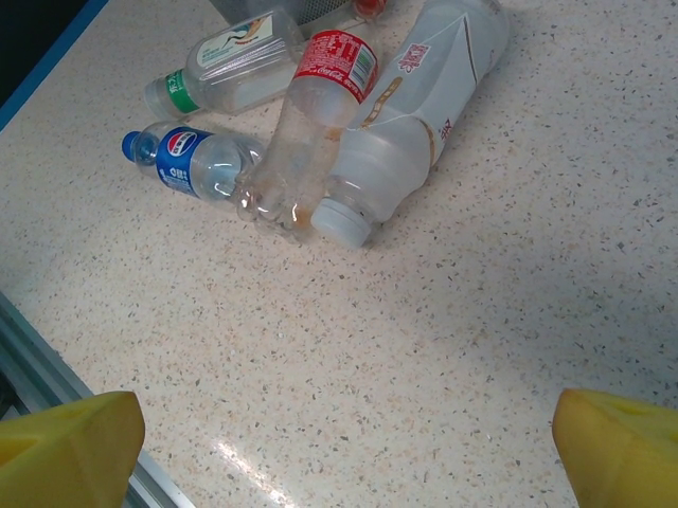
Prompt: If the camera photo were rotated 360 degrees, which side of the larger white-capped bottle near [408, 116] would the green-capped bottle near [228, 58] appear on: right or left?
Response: left

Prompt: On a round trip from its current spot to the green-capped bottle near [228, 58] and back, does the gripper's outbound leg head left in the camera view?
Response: yes

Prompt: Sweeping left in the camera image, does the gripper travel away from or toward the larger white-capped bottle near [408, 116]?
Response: away from

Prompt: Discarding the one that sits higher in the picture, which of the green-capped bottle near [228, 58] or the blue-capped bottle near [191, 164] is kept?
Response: the blue-capped bottle

